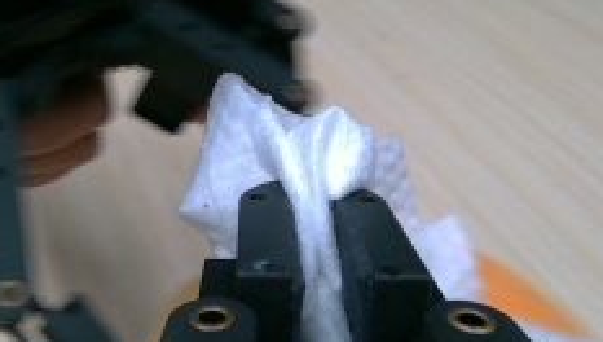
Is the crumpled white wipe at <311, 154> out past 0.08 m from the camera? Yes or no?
yes

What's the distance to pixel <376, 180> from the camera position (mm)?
around 123 mm

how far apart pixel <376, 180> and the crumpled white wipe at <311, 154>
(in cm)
around 1.6 cm

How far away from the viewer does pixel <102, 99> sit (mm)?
around 166 mm

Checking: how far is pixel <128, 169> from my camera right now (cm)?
around 28.6 cm

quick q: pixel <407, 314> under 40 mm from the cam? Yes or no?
no

